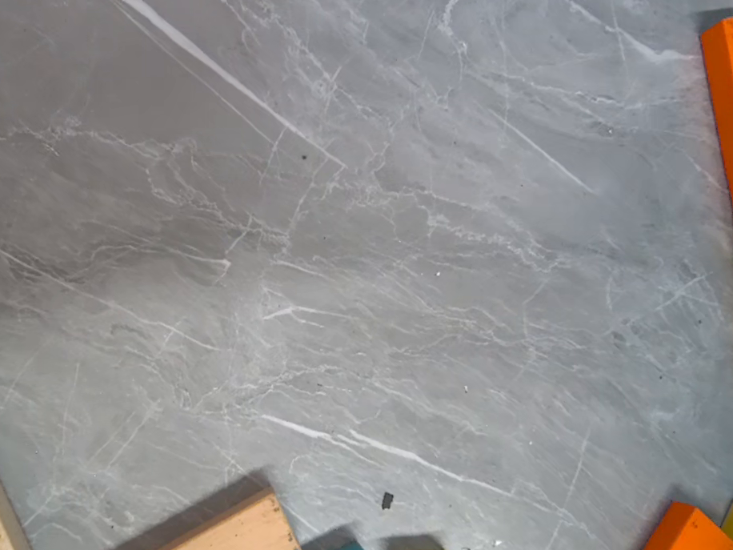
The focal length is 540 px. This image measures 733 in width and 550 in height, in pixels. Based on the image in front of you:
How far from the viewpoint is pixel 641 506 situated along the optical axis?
0.274 m

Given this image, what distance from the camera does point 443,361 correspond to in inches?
10.14

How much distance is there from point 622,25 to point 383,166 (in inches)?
5.82

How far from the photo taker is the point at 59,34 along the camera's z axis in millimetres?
234

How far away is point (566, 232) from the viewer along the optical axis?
0.284 m

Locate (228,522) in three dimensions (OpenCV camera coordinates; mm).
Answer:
(-57, 96, 207)

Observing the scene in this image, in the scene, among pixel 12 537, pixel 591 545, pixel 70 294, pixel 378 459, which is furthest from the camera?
pixel 591 545

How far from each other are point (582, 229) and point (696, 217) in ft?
0.214

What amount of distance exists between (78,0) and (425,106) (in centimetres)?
16.3

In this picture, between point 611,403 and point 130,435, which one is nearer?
point 130,435

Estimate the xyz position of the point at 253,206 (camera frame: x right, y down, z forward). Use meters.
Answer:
(-0.053, -0.028, 0.245)

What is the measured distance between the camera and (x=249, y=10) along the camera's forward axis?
259 mm

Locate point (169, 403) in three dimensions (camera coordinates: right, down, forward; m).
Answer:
(-0.087, 0.053, 0.222)

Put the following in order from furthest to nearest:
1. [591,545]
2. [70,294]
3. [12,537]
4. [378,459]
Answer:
[591,545] → [378,459] → [70,294] → [12,537]

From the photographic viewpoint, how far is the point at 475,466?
254 millimetres

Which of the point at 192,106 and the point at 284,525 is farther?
the point at 192,106

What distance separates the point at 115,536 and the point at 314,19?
0.777ft

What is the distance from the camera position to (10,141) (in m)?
0.222

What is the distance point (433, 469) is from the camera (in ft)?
0.815

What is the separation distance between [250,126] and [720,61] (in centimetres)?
24.0

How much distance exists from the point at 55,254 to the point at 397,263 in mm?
152

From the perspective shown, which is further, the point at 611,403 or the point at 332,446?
the point at 611,403

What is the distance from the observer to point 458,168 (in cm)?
27.4
